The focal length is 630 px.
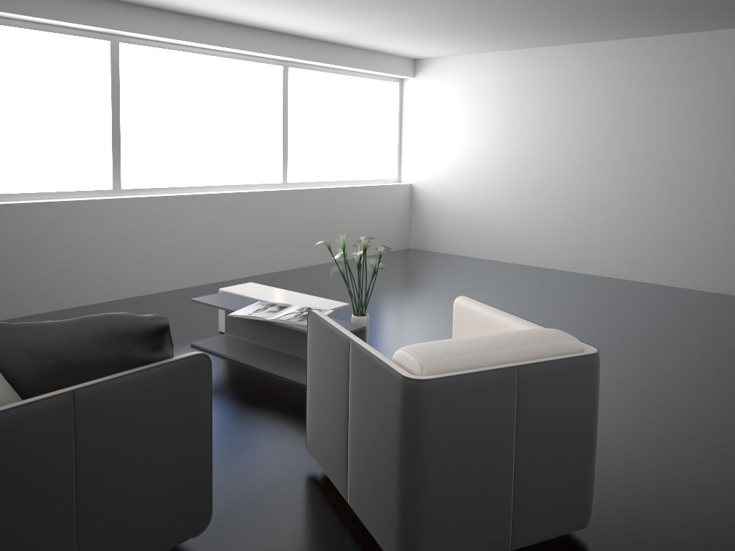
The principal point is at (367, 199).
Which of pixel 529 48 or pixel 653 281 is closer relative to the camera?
pixel 653 281

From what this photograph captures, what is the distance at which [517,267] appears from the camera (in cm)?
724

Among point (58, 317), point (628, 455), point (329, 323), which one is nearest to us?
point (329, 323)

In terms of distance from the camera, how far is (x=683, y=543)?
2.16 m

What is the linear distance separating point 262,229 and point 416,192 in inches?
101

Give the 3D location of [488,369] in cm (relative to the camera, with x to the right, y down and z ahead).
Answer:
(37, 52, 193)

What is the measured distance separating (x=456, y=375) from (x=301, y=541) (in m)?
0.84

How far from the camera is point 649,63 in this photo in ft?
20.9

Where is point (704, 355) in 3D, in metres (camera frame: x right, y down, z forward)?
(2.23, 1.03, 4.18)

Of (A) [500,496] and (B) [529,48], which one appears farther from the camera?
(B) [529,48]

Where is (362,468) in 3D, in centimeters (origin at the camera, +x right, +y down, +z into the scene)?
(-2, 90, 213)

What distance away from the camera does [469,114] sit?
307 inches

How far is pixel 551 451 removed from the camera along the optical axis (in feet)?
6.72

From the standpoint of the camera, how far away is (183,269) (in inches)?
231

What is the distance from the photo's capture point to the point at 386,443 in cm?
195

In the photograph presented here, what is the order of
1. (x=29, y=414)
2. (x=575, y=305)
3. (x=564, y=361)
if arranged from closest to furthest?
(x=29, y=414), (x=564, y=361), (x=575, y=305)

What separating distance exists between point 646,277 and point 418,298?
2557mm

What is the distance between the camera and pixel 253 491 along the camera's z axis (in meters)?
2.43

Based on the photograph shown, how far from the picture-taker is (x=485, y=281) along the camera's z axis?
6.42m

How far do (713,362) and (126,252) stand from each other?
4.54m

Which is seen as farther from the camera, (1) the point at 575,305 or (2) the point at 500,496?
(1) the point at 575,305

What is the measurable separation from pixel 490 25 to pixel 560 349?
442cm

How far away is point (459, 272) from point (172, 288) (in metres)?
2.99
